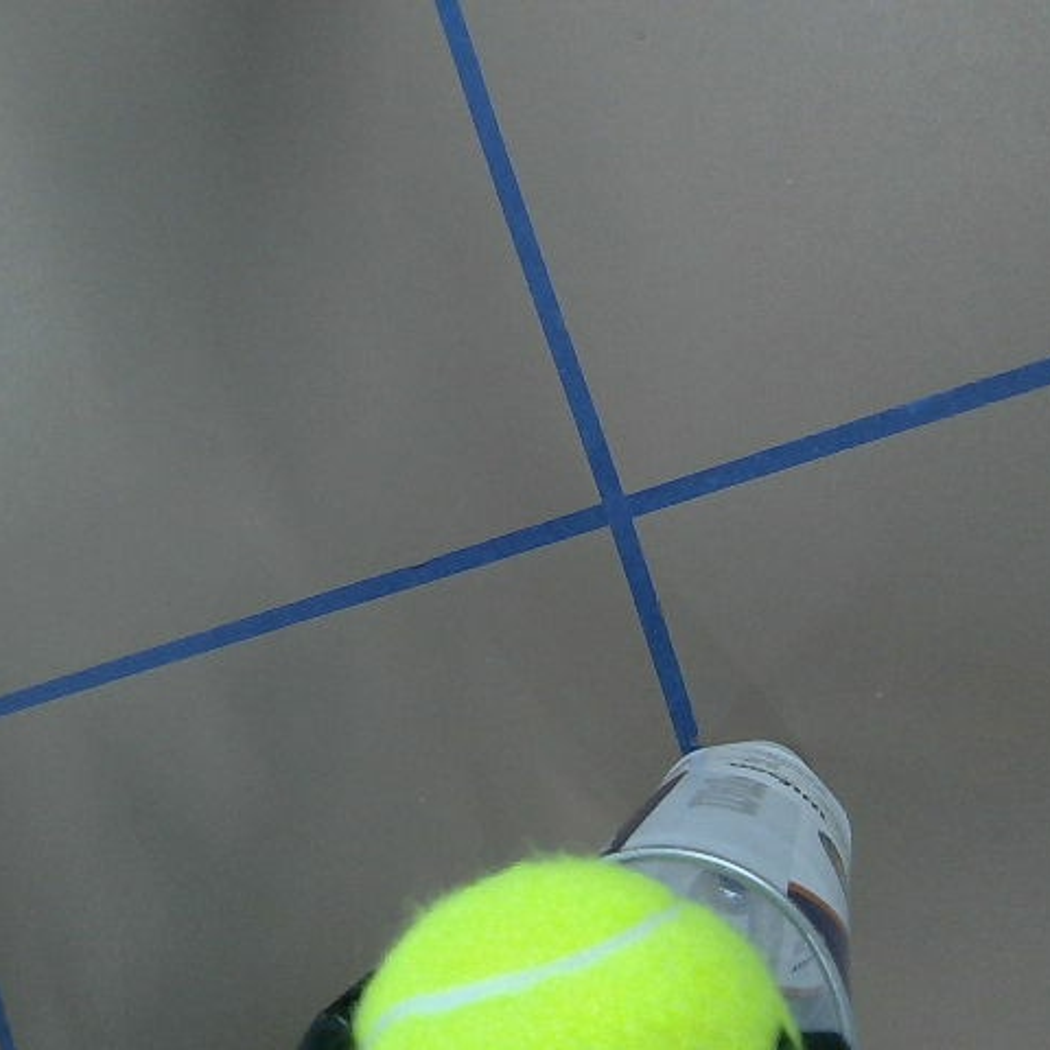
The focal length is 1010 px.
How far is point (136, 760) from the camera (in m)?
0.510
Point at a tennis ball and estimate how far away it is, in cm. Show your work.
Pixel: (561, 952)
Edge pixels: (388, 953), (757, 953)
Size in the image = 757 - 388 = 369 px
Physical size ≈ 5.6 cm
Distance = focal length × physical size / size in the image = 1010 × 5.6 / 369 = 15.3 cm
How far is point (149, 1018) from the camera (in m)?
0.514
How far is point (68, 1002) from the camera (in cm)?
52.8
